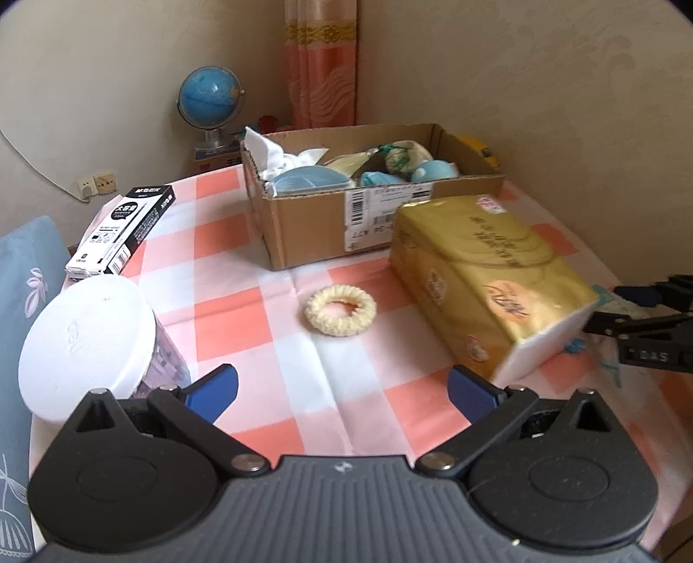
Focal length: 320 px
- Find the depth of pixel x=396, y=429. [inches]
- Around 6.8 inches.
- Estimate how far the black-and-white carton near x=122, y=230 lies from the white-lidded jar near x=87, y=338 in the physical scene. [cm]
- Looks like 19.9 centimeters.
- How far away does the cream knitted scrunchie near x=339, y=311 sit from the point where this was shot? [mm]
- 227 millimeters, roughly.
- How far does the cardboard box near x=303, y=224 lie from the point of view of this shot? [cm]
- Close to 23.2 centimeters.
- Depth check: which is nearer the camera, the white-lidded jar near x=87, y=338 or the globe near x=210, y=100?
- That's the white-lidded jar.
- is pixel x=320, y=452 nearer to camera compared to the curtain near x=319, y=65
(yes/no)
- Yes
